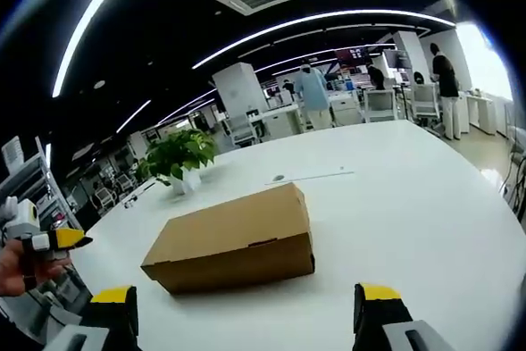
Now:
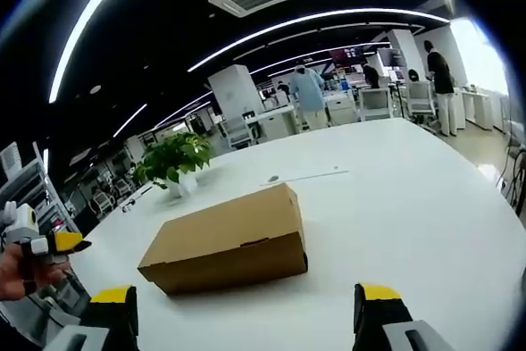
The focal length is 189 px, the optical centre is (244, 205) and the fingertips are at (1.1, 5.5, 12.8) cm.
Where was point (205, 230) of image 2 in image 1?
[211, 229]
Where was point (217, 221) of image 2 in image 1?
[223, 219]
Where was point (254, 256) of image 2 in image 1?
[260, 257]
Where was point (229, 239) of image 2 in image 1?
[235, 239]
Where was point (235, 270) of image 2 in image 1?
[240, 270]
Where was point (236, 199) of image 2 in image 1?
[242, 198]
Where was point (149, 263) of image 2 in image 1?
[153, 262]
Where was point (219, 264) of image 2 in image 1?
[223, 263]
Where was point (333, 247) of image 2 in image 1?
[339, 248]
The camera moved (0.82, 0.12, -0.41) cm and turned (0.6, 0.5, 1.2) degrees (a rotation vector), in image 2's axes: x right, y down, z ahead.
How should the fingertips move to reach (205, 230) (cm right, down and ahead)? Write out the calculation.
In image 1: (211, 229)
Lens distortion: small
With the camera's turn undone = (211, 229) rotated by (-0.6, -0.5, -1.2) degrees = (210, 232)
Disparity in x = 210 − 205 = 5 px, too small to triangulate
Estimated depth ≈ 32.2 cm
Right of the camera ≈ -6.8 cm
Down from the camera ≈ 4.4 cm
From the fingertips = (right, down, depth) − fingertips = (-6.8, 4.4, 32.2) − (1.1, 5.5, 12.8) = (-7.9, -1.1, 19.4) cm
Would closing now pinch that exact spot? no
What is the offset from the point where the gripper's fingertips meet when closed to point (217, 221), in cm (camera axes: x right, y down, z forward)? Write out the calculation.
In image 1: (223, 219)
Lens distortion: small
With the camera's turn undone = (223, 219) rotated by (-0.6, -0.5, -1.2) degrees = (222, 221)
Disparity in x = 222 − 217 = 5 px, too small to triangulate
Estimated depth ≈ 33.4 cm
Right of the camera ≈ -4.9 cm
Down from the camera ≈ 2.7 cm
From the fingertips = (right, down, depth) − fingertips = (-4.9, 2.7, 33.4) − (1.1, 5.5, 12.8) = (-6.0, -2.8, 20.6) cm
Would closing now pinch that exact spot? no
